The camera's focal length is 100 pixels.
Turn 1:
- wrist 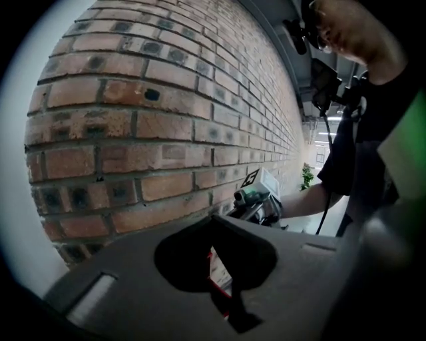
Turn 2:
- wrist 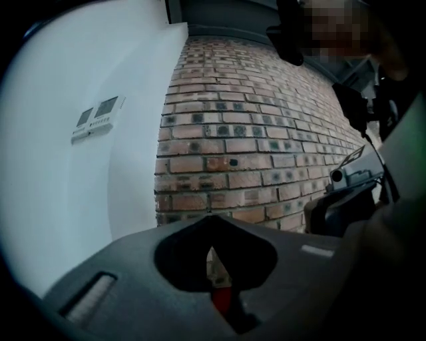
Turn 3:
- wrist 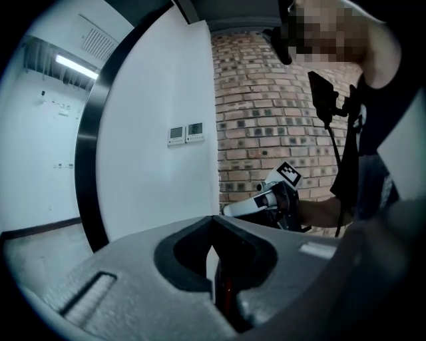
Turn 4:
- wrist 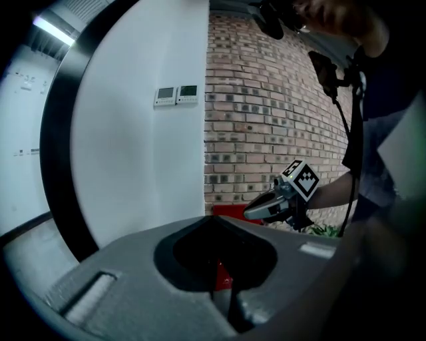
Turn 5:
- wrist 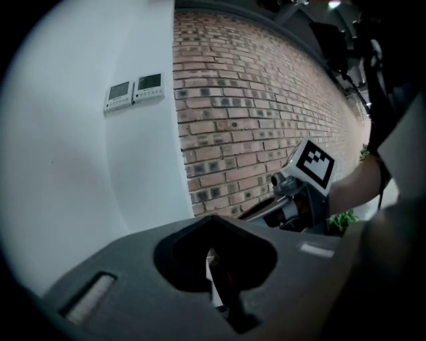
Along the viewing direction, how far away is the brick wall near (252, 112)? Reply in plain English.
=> The brick wall near (252, 112) sits about 48.6 cm away.
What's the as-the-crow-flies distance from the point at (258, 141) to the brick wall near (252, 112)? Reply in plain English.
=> Roughly 16.1 cm.
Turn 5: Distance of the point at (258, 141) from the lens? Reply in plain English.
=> Roughly 50.3 cm from the viewpoint.
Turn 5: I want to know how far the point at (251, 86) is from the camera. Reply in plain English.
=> That's 47.4 cm.
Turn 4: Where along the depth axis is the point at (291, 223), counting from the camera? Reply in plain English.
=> It's roughly 18.7 cm from the lens.
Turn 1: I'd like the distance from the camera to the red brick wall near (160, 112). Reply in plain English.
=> About 16.9 cm from the camera.
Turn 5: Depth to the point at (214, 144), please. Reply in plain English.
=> Somewhere near 45.2 cm.
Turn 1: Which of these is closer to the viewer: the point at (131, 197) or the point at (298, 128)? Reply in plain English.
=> It looks like the point at (131, 197) is nearer.
